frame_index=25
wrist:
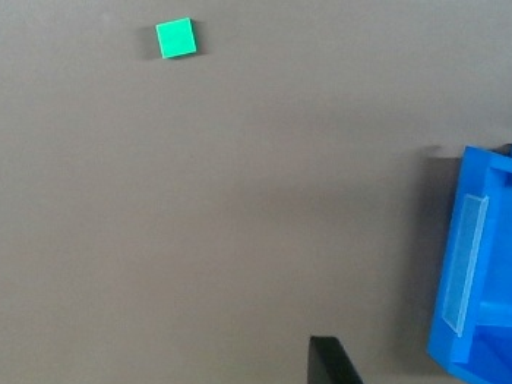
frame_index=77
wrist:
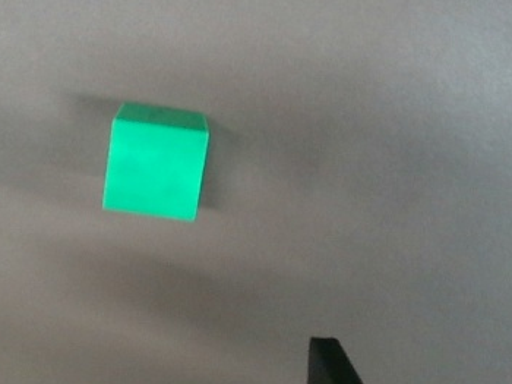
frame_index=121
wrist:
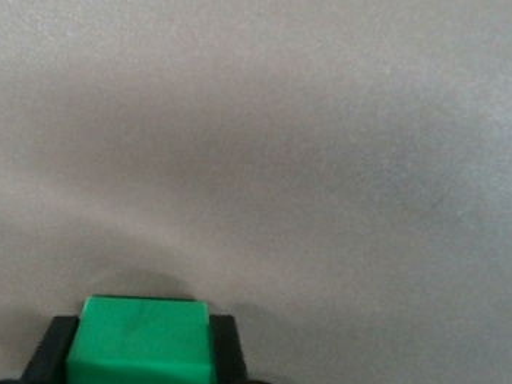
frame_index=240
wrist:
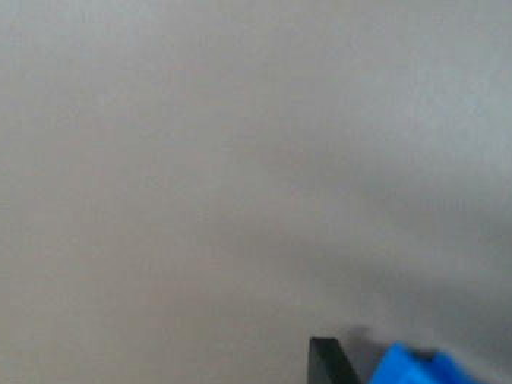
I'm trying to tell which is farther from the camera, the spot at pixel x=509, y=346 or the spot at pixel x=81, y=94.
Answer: spot at pixel x=509, y=346
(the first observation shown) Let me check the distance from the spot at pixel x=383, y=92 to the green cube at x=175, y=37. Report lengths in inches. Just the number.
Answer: 9.1
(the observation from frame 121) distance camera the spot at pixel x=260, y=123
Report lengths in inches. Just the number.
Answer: 5.8
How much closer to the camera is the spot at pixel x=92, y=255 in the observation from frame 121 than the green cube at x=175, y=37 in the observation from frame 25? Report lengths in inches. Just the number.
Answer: 16.3
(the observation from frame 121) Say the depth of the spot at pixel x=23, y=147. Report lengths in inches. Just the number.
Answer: 5.5
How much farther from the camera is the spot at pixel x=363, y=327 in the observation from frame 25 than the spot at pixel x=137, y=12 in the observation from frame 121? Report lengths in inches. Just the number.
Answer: 22.3
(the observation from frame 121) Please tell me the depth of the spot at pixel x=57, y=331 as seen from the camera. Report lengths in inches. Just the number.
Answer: 5.7
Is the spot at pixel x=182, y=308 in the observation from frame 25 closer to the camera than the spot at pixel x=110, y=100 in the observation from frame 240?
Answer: no
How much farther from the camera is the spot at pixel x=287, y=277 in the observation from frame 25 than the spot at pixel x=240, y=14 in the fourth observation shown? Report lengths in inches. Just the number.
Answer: 4.3
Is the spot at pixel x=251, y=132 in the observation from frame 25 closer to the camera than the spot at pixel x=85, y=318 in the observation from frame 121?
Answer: no
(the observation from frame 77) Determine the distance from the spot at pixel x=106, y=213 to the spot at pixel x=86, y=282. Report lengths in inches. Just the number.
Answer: 1.3
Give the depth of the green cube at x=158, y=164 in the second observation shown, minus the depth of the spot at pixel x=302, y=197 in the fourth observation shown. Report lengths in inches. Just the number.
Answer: -16.8
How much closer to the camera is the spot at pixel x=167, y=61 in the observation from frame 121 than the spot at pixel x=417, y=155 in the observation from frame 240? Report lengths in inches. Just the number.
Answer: 18.7
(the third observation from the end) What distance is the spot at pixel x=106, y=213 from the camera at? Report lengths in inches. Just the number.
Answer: 8.9
